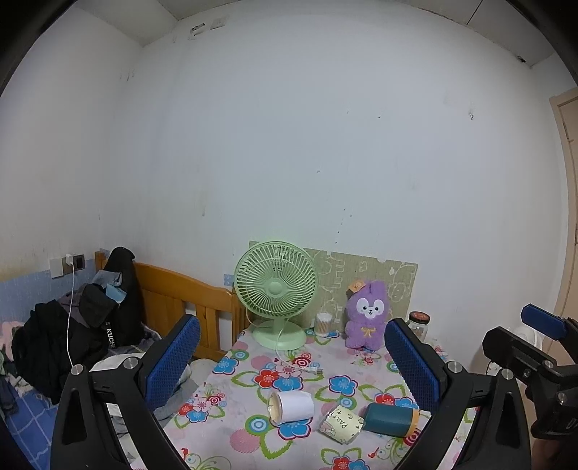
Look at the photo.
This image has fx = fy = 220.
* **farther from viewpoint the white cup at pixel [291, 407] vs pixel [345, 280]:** pixel [345, 280]
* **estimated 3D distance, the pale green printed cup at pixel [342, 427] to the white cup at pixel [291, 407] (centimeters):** 10.2
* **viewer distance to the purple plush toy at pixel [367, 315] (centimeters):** 64.3
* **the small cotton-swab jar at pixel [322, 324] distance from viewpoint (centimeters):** 71.5
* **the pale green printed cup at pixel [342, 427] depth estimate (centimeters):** 28.9
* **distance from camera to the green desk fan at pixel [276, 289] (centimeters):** 54.1
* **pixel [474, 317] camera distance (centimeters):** 65.7
